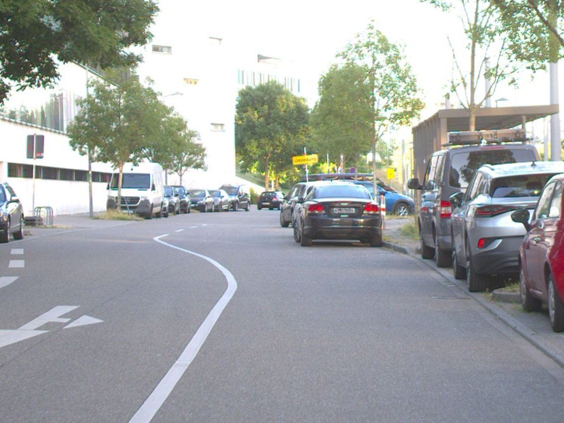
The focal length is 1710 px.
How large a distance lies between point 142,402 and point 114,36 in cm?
2241

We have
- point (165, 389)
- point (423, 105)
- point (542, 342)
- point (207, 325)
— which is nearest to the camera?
point (165, 389)

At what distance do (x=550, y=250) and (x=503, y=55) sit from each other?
16.8m

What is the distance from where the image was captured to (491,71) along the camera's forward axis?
3306 centimetres

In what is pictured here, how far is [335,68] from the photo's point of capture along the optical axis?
7171 centimetres

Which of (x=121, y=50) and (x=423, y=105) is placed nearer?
(x=121, y=50)

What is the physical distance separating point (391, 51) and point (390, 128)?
2.67 meters

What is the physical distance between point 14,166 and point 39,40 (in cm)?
3476

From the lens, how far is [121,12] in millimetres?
34696

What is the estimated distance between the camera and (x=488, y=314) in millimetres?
18916

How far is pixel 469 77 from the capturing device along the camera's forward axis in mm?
33448

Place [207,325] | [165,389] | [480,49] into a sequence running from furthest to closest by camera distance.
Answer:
[480,49] → [207,325] → [165,389]

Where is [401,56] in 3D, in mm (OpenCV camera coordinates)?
(4256, -5480, 61121)

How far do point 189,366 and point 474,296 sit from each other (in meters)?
8.59

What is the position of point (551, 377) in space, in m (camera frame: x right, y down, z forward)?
(2.06, 1.26, 13.06)

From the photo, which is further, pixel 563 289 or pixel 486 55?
pixel 486 55

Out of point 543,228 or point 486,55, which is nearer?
point 543,228

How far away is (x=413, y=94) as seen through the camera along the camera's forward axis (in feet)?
194

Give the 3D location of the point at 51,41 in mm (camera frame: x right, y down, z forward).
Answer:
(-4772, -3503, 35631)

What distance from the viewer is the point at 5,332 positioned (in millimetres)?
15831

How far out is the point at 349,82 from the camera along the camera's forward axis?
59928mm

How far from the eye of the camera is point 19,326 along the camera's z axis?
1645cm

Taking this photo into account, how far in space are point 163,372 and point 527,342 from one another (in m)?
4.20
